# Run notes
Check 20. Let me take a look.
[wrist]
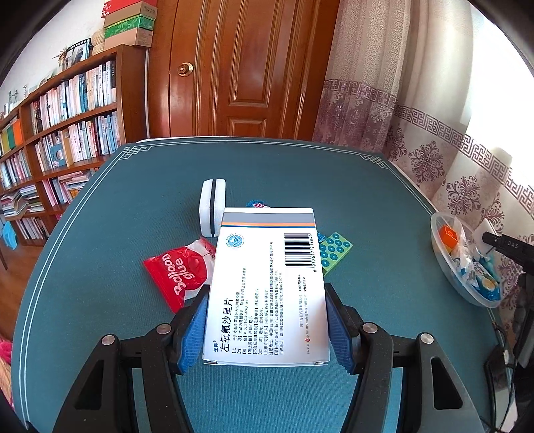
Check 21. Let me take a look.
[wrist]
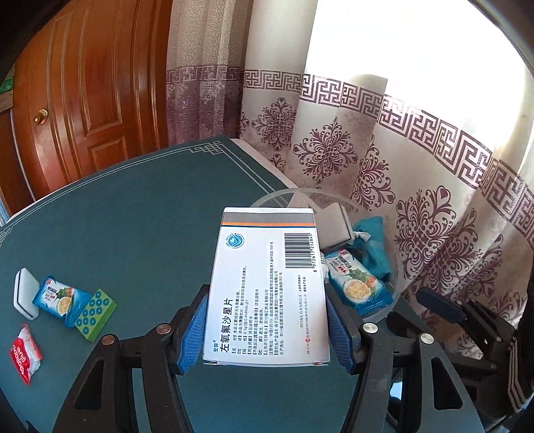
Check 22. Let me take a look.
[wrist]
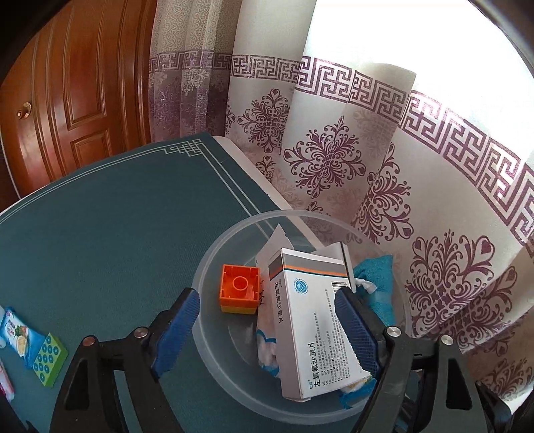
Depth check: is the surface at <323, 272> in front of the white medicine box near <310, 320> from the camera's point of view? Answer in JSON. {"answer": false}
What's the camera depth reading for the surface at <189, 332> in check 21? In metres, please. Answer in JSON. {"answer_m": 0.075}
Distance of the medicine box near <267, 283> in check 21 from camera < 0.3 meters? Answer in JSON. {"answer": true}
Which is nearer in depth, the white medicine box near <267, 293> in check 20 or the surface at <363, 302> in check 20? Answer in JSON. {"answer": "white medicine box near <267, 293> in check 20"}
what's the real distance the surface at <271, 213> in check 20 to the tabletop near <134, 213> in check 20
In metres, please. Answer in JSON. {"answer_m": 0.227}
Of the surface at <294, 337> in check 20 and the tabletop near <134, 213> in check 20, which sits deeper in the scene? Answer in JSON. {"answer": "tabletop near <134, 213> in check 20"}
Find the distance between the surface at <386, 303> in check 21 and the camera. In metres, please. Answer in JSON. {"answer_m": 0.189}
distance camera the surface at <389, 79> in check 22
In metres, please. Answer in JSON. {"answer_m": 0.179}
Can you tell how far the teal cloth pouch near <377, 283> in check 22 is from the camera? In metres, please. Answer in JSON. {"answer_m": 0.186}
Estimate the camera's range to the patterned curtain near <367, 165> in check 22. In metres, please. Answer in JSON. {"answer_m": 0.276}
